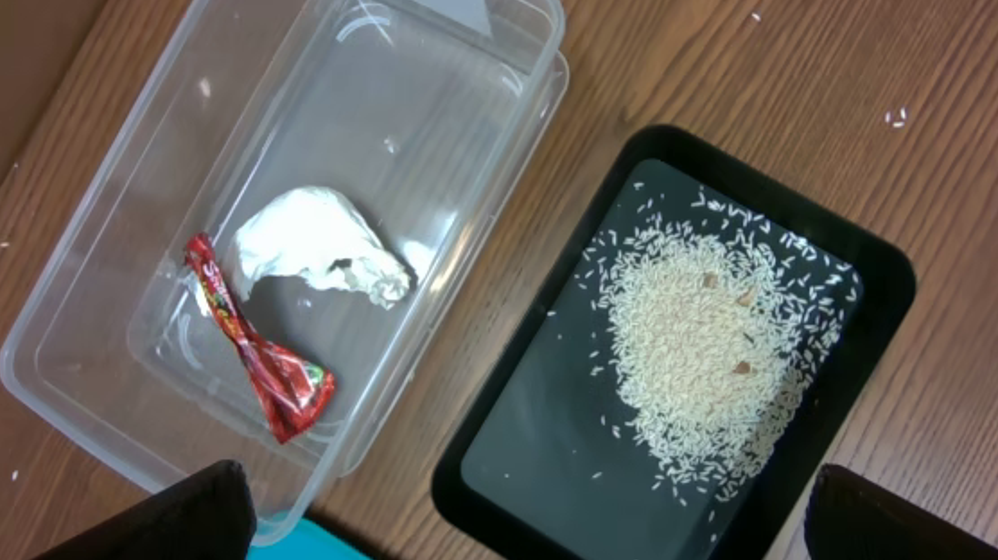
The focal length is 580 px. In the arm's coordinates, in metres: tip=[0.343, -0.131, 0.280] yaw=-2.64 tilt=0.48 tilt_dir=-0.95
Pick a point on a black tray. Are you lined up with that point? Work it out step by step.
Black tray: pixel (541, 483)
Going straight down, the gripper lands at: (555, 356)
Gap right in the image ≈ -0.009 m
Gap up in the image ≈ -0.083 m
Image right, in the arm's axes = (cos(yaw), sin(yaw)) = (cos(-2.64), sin(-2.64)) = (-0.877, -0.481)
Image up, in the arm's axes = (-sin(yaw), cos(yaw)) = (0.481, -0.877)
Move = gap right × image right + gap up × image up = -0.009 × (-0.877, -0.481) + (-0.083) × (0.481, -0.877) = (-0.032, 0.077) m
Goal = tip + move = (0.343, -0.131) + (-0.032, 0.077) = (0.311, -0.054) m
Distance to move = √((-0.032)² + 0.077²) = 0.083 m
Lined up (within 0.02 m)? 0.083 ≥ 0.02, so no
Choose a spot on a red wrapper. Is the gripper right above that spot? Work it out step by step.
Red wrapper: pixel (293, 383)
Going straight down, the gripper lands at: (555, 356)
Gap right in the image ≈ -0.168 m
Gap up in the image ≈ -0.019 m
Image right, in the arm's axes = (cos(yaw), sin(yaw)) = (cos(-2.64), sin(-2.64)) = (-0.877, -0.481)
Image up, in the arm's axes = (-sin(yaw), cos(yaw)) = (0.481, -0.877)
Move = gap right × image right + gap up × image up = -0.168 × (-0.877, -0.481) + (-0.019) × (0.481, -0.877) = (0.138, 0.097) m
Goal = tip + move = (0.343, -0.131) + (0.138, 0.097) = (0.481, -0.034) m
Distance to move = √(0.138² + 0.097²) = 0.169 m
Lined up (within 0.02 m)? 0.169 ≥ 0.02, so no
